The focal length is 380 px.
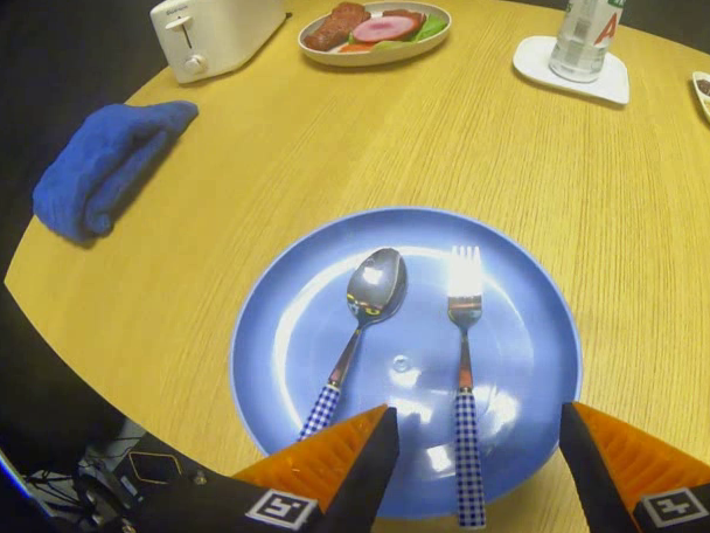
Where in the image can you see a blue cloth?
(108, 163)

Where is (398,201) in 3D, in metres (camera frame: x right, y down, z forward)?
(0.032, -0.057, 0.290)

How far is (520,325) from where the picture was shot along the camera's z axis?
0.704ft

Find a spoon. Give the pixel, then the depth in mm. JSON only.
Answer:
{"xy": [361, 315], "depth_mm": 239}

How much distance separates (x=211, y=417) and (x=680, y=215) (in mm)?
411

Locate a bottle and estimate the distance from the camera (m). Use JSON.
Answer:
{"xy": [591, 14], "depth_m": 0.239}

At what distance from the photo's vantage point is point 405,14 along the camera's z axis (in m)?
0.397

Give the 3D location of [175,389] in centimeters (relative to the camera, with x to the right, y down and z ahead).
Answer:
(-14.1, 9.9, 24.9)

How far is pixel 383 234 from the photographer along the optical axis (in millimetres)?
263

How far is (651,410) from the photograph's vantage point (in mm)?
171

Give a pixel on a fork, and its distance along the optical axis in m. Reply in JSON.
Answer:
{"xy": [464, 373], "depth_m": 0.201}

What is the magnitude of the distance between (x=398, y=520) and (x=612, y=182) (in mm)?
337

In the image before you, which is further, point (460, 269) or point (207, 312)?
point (207, 312)

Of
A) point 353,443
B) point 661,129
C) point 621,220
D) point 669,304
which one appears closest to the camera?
point 353,443

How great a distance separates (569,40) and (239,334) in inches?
16.73

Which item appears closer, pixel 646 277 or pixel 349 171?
pixel 646 277

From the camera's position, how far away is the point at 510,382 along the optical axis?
19.8 centimetres

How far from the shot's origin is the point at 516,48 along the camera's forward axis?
38.0cm

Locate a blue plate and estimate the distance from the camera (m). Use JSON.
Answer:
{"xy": [537, 339], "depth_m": 0.206}

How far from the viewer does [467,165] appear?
0.974 ft

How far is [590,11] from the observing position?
0.237 metres

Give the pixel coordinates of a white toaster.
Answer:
[215,19]

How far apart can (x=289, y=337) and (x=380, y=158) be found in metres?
0.184
